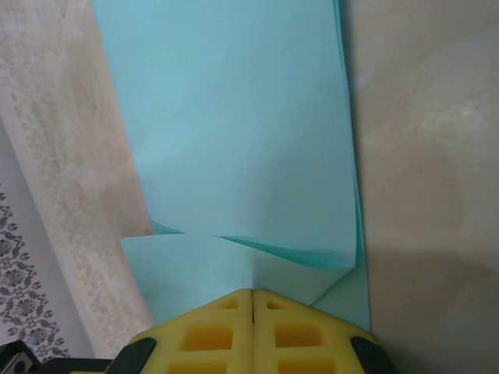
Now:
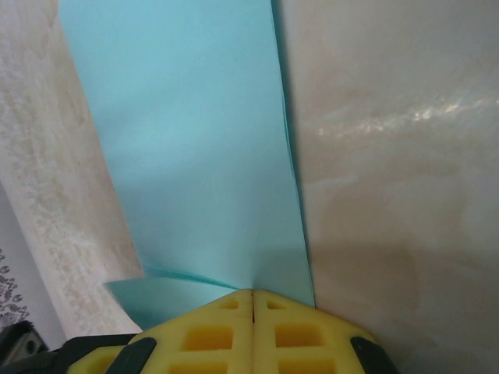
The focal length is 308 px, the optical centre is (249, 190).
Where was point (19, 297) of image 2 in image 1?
[50, 312]
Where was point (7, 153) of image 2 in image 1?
[35, 166]
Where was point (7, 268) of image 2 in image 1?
[38, 284]
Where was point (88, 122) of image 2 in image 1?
[101, 107]
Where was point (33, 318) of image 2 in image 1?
[63, 333]
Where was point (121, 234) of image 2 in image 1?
[136, 223]
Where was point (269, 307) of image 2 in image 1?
on the gripper
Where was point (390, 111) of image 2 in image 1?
out of view
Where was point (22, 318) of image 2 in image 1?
[52, 333]
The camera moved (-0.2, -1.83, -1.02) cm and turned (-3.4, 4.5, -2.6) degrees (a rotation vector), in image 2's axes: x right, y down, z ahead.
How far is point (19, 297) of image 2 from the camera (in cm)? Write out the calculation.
Same point in image 1: (50, 312)
Lens distortion: small
Without the rotation = (50, 312) rotated by (3.4, -4.5, 2.6) degrees = (13, 288)
Shift in y = 288 − 297 = -9 px, too small to triangulate
Depth by eye ≈ 55.6 cm
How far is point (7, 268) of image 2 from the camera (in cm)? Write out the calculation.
Same point in image 1: (38, 284)
Lens distortion: small
Without the rotation = (38, 284) rotated by (3.4, -4.5, 2.6) degrees = (0, 259)
Shift in y = 259 − 268 = -9 px, too small to triangulate
Depth by eye ≈ 54.6 cm
